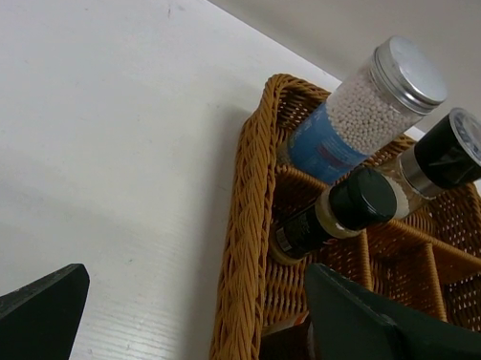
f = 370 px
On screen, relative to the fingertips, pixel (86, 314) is lower.
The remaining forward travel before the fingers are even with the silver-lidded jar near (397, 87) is 6 inches.
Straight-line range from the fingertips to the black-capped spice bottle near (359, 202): 6 inches.
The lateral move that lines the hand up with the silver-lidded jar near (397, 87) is 5 inches right.
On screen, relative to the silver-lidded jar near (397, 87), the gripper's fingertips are lower.
